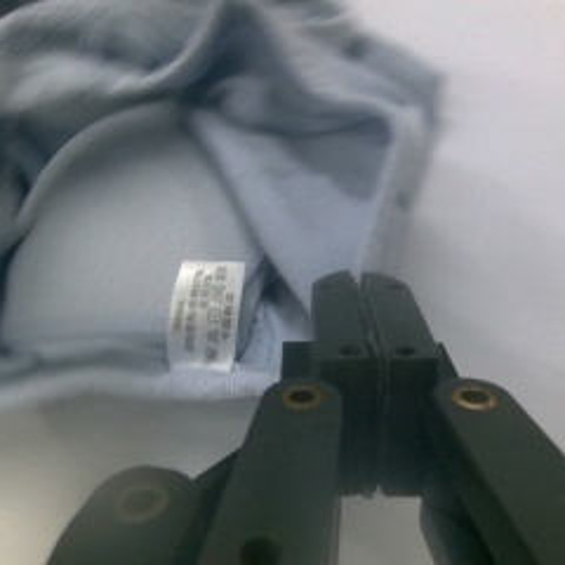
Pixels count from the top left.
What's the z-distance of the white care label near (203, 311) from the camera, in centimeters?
Around 14.3 cm.

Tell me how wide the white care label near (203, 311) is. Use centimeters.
Approximately 1.9 cm.

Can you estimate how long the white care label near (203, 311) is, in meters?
0.032 m or so.

